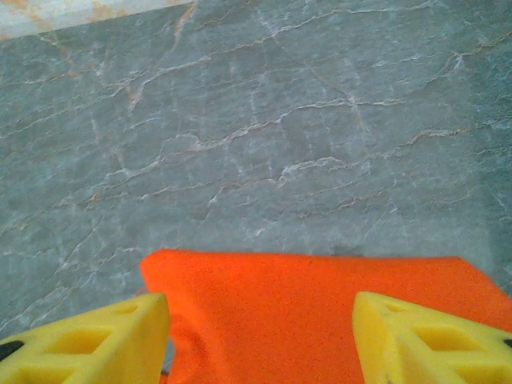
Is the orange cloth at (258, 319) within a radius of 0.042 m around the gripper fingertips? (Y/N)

N

